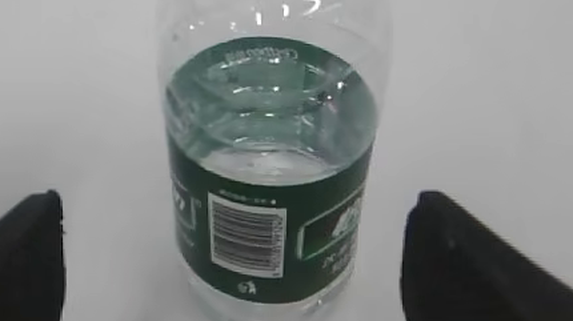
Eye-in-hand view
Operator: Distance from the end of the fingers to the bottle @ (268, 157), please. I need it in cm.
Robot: Distance is 4 centimetres.
